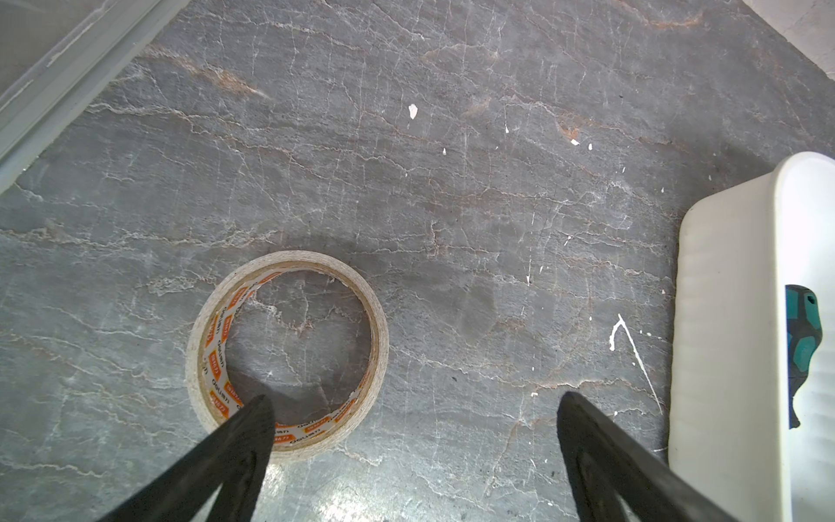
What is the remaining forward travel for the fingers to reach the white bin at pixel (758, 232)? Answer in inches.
3.9in

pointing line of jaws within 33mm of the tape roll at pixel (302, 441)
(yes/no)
No

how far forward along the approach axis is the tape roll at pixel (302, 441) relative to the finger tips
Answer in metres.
0.023m

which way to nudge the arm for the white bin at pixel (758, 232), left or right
Right

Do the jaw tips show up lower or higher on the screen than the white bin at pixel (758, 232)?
Lower

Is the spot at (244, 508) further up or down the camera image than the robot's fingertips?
Down

